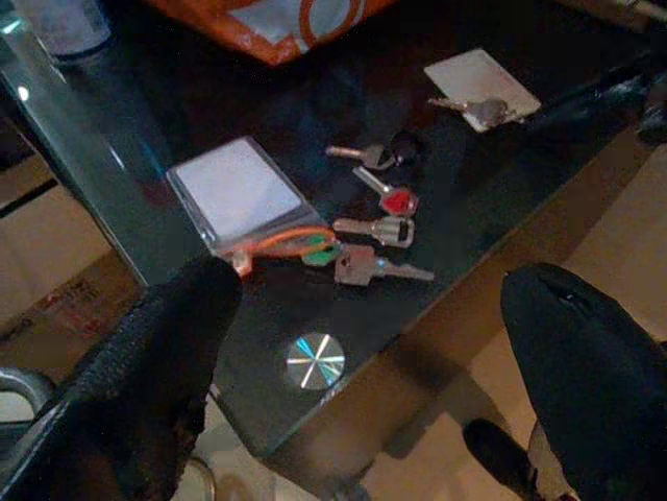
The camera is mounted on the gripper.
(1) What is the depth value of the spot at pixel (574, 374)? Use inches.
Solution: 2.9 inches.
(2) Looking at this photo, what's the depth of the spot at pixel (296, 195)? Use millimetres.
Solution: 261 millimetres.
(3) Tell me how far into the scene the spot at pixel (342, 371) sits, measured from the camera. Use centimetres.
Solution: 21.6 centimetres.
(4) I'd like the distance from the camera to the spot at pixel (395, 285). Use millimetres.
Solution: 237 millimetres.
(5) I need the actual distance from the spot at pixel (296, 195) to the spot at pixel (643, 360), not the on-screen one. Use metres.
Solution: 0.216 metres.
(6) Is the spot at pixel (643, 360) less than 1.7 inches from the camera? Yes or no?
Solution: No.
